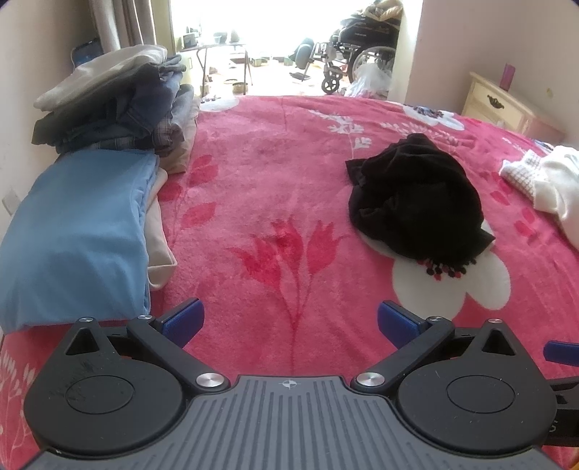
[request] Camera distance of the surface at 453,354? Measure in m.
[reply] 0.080 metres, roughly.
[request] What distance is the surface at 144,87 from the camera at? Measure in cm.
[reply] Close to 29.3 centimetres.
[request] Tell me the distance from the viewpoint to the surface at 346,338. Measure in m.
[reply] Estimated at 0.245 metres.
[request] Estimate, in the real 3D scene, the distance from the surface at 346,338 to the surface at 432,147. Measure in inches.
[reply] About 10.3 inches apart.
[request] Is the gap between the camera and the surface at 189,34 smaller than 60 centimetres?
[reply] no
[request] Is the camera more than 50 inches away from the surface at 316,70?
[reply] yes
